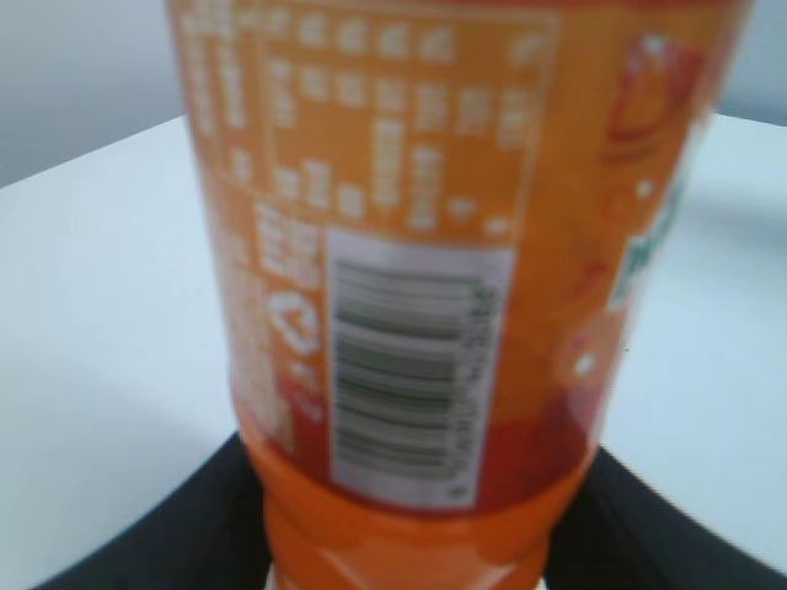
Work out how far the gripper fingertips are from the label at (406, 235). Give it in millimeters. 79 millimeters.
